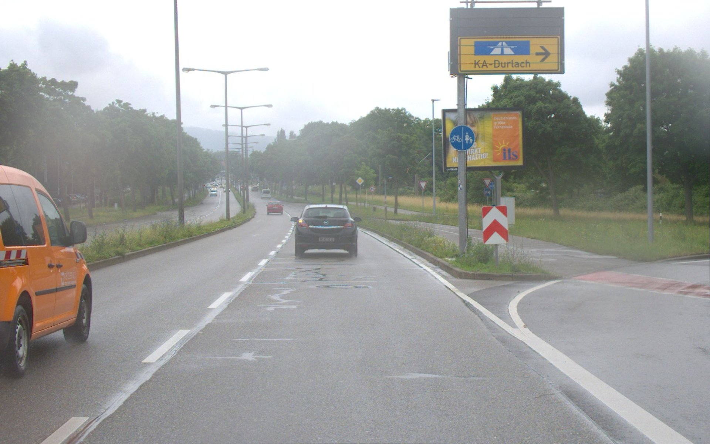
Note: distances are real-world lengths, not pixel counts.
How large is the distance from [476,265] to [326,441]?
17.9 metres

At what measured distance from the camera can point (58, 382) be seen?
10487 millimetres

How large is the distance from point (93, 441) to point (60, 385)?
8.23 feet

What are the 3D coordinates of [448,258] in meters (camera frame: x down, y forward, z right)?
(0.98, 30.87, 2.34)

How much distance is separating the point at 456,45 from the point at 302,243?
7.12m

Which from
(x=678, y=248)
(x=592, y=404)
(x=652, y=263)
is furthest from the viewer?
(x=678, y=248)

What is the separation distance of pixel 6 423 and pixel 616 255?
88.7 feet

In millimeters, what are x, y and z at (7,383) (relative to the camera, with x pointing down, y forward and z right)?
(1178, 9076, -2471)

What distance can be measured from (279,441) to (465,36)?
21.5 m

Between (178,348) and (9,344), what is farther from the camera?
(178,348)

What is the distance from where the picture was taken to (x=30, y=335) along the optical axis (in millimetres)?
10672

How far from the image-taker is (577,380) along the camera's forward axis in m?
10.9

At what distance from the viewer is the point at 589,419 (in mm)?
8901

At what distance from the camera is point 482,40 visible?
94.2 ft

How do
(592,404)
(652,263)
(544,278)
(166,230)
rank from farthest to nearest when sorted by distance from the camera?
1. (166,230)
2. (652,263)
3. (544,278)
4. (592,404)

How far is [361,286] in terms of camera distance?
2246 cm

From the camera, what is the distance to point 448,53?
28791 millimetres

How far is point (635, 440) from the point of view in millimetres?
8093

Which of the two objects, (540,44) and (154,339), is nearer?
(154,339)

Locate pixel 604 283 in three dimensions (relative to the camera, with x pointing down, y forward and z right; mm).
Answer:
(1269, 24445, 4858)

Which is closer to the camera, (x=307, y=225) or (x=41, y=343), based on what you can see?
(x=41, y=343)

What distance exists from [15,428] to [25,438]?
525mm

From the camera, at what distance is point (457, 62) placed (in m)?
28.8
